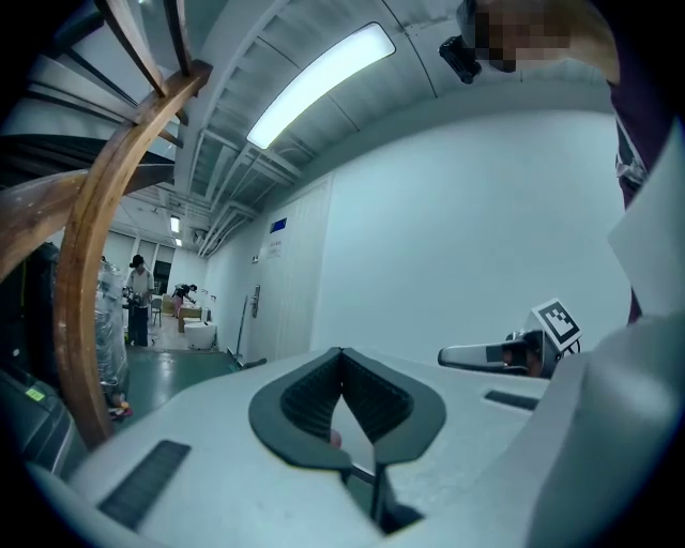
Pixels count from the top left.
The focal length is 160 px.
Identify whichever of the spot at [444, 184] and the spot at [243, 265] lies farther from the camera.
The spot at [243, 265]
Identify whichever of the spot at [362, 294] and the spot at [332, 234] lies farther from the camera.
The spot at [332, 234]
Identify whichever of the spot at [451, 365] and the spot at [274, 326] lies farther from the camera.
The spot at [274, 326]
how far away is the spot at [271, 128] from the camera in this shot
0.92 m
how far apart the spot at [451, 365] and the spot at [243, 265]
2.60 m
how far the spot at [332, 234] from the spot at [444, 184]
0.76 m
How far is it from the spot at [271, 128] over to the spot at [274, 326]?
1.62 m
